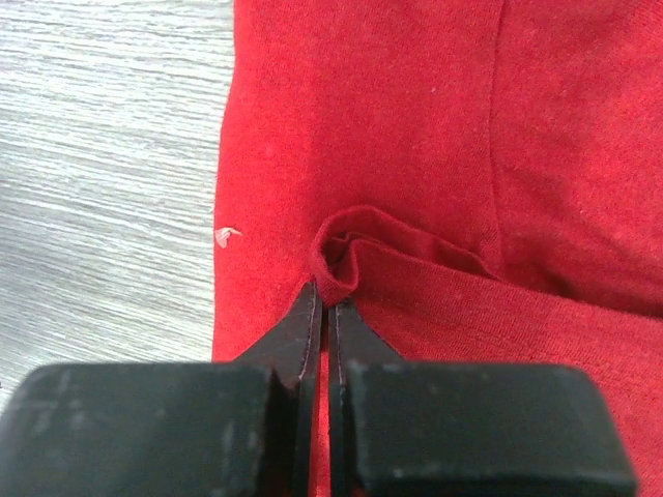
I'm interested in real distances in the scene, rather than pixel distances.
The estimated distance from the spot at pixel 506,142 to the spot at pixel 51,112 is 19 cm.
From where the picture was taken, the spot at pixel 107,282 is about 19 cm away.
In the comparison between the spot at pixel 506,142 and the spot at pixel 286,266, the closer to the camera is the spot at pixel 506,142.
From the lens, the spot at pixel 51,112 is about 18 cm away.
